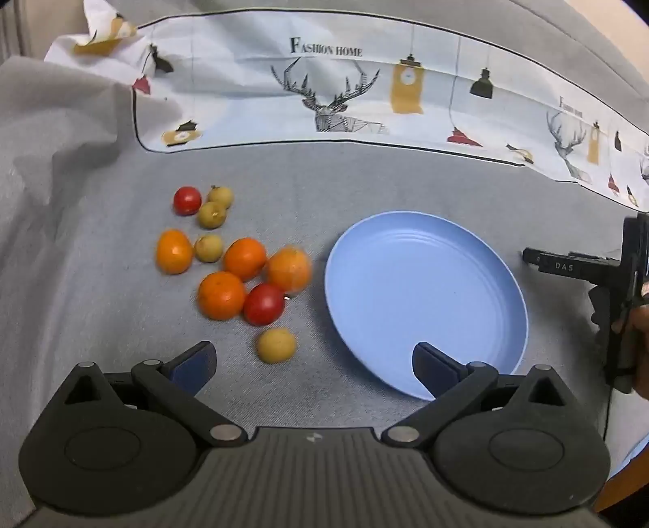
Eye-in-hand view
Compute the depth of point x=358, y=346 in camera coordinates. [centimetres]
Around 22.6 centimetres

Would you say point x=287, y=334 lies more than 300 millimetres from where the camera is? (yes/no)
No

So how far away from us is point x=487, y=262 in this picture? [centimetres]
Around 28.8 centimetres

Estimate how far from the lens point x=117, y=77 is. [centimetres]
Around 27.2 centimetres

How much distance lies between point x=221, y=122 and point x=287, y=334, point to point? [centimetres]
Around 38.0 centimetres

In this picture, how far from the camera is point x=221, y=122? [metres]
Around 0.430 metres

